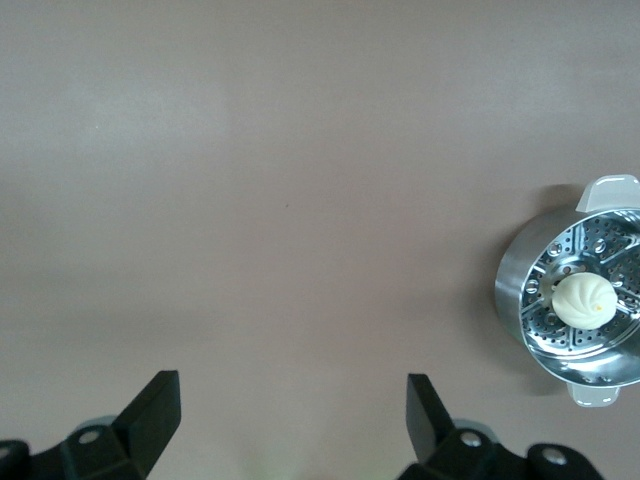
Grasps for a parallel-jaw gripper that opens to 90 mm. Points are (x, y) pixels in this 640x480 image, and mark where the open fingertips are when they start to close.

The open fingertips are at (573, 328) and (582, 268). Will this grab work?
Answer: Yes

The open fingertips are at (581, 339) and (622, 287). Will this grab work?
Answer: No

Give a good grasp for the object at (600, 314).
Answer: [[561, 325], [600, 271]]

